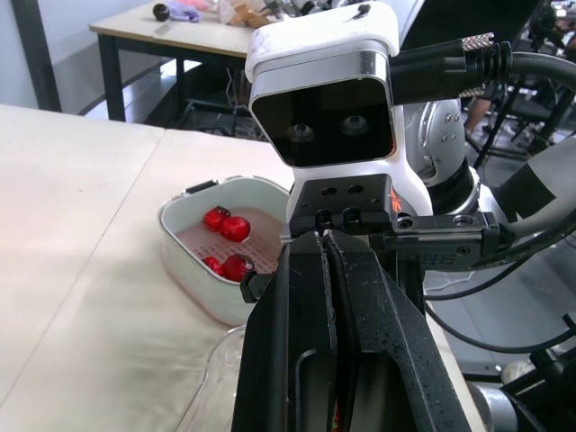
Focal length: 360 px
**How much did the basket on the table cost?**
The photo doesn't show what the basket cost, so I can't tell.

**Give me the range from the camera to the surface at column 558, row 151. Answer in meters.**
0.272

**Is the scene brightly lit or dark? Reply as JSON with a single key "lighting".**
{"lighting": "brightly lit"}

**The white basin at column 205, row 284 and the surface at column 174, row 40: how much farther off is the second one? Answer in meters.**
0.696

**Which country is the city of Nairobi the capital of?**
Nairobi is the capital of Kenya.

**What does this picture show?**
A black robot gripper with a camera unit mounted behind it is over a pale table, near a whitish basket holding some shiny red objects, with a cluttered workspace in the background.

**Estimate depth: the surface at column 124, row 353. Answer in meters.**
0.311

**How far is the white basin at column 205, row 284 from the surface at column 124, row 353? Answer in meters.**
0.093

